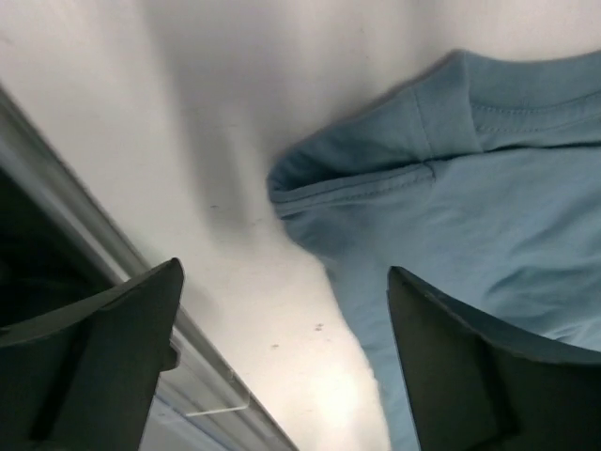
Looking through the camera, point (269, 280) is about 236 mm away.
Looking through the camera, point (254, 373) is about 319 mm away.
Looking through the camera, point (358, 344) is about 300 mm away.
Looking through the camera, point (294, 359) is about 308 mm away.
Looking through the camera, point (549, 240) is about 218 mm away.
